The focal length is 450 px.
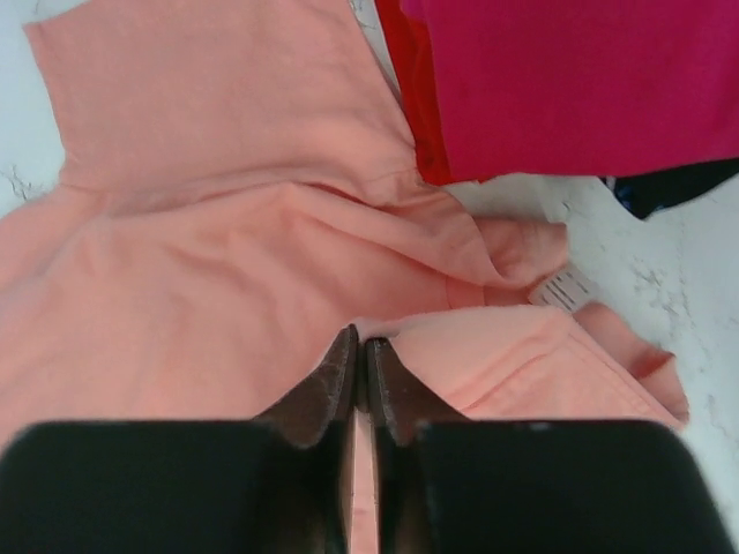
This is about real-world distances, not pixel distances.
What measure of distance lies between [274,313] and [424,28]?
0.582ft

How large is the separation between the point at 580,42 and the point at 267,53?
183 millimetres

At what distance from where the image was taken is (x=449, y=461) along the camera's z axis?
33 millimetres

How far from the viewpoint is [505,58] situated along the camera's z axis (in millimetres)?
164

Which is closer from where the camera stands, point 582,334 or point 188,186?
point 582,334

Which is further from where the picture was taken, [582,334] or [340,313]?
[340,313]

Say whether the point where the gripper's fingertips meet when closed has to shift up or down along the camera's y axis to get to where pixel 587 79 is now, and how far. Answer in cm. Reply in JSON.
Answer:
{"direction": "up", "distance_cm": 9.3}

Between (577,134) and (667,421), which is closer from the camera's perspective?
(577,134)

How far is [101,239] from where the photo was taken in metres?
0.281

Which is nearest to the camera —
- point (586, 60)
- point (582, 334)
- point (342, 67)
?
point (586, 60)

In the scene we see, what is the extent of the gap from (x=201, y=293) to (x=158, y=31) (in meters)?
0.161

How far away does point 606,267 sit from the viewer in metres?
0.273

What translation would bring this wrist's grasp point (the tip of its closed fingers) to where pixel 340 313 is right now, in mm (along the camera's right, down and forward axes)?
(-15, 1, 130)

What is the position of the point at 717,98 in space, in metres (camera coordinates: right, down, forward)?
(0.123, -0.063, 0.157)

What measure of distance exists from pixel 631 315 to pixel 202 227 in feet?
0.883

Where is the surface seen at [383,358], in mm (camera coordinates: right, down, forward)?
(4, 20, 115)

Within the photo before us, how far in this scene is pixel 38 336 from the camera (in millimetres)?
286

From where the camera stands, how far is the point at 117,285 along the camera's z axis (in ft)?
0.927

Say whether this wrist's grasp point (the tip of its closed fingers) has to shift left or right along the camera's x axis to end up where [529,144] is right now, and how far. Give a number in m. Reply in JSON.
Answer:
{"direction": "right", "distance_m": 0.068}

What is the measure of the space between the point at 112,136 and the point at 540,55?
0.814 feet

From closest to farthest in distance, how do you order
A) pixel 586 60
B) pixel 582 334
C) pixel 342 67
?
pixel 586 60 < pixel 582 334 < pixel 342 67

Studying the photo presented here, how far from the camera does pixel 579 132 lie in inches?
6.77

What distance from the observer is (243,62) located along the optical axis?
271 millimetres

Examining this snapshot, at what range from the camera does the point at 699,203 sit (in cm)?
26.9

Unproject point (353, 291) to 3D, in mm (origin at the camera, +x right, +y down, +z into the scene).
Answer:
(-8, 8, 278)

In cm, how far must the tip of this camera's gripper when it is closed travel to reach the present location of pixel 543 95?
11.3

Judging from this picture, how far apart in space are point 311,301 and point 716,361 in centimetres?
25.3
